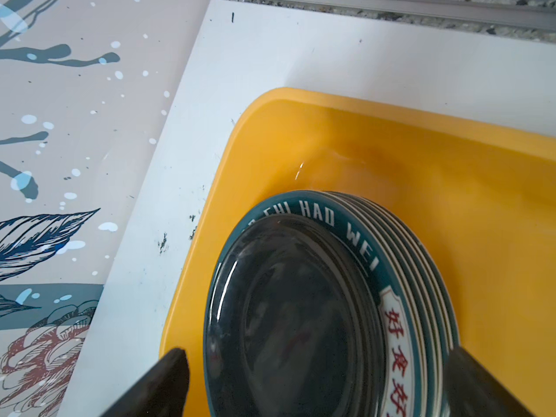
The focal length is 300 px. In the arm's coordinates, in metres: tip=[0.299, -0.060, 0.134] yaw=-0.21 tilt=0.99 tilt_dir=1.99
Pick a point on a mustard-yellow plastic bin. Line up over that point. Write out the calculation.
Mustard-yellow plastic bin: at (535, 253)
Where the gripper would land: (402, 335)
Offset right in the picture ≈ 0.053 m
Offset up in the picture ≈ 0.035 m
Picture right, in the arm's axes = (cos(yaw), sin(yaw)) = (cos(-0.21), sin(-0.21)) = (0.978, -0.208)
Picture up, in the arm's axes = (-sin(yaw), cos(yaw)) = (0.208, 0.978)
Move = offset right × picture right + offset up × picture up = 0.053 × (0.978, -0.208) + 0.035 × (0.208, 0.978) = (0.059, 0.023) m
New position = tip + move = (0.299, -0.060) + (0.059, 0.023) = (0.358, -0.037) m
Distance to move = √(0.059² + 0.023²) = 0.063 m
Lined up to begin with (within 0.02 m)? 0.063 ≥ 0.02, so no
